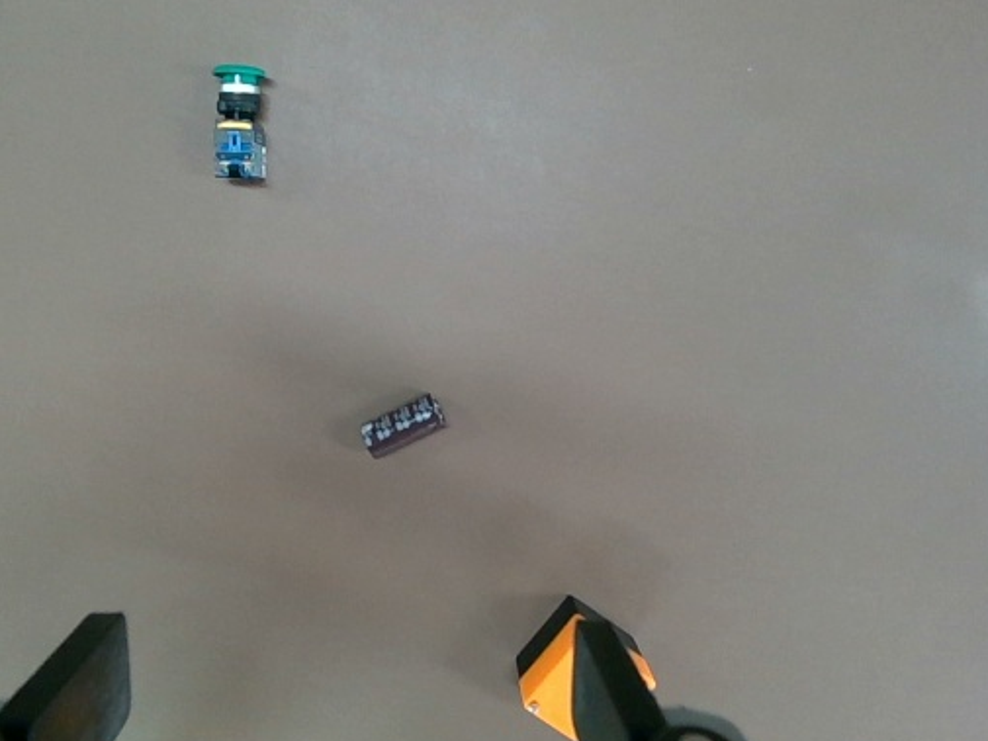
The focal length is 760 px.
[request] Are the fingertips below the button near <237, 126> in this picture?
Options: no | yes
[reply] yes
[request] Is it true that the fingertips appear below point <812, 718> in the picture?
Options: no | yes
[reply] no
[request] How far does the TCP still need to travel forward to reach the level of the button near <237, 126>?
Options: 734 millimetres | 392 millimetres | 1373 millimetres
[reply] 392 millimetres
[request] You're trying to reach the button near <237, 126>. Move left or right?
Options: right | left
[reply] left
